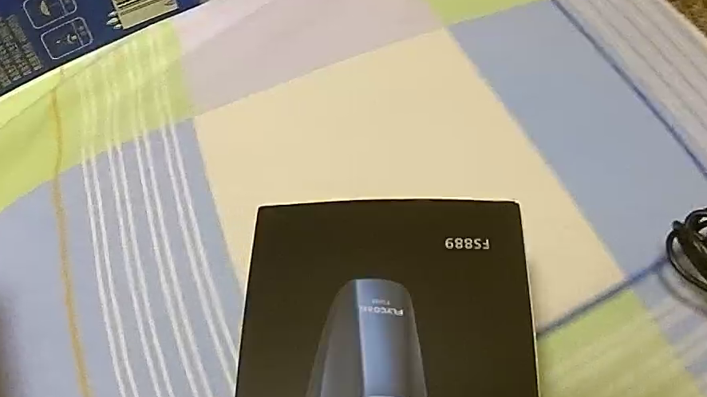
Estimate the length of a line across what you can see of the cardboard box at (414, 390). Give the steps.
Actual span ≈ 7.3 cm
Edge pixels: (237, 390), (537, 390)
Span in pixels = 537 - 237 = 300 px
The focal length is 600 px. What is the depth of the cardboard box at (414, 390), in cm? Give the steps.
Distance = focal length × actual span / span in pixels = 600 × 7.3 / 300 = 14.6 cm
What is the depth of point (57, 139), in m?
0.28
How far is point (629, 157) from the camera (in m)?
0.26
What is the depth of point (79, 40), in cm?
29.8
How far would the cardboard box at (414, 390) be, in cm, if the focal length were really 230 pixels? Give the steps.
Distance = focal length × actual span / span in pixels = 230 × 7.3 / 300 = 5.6 cm
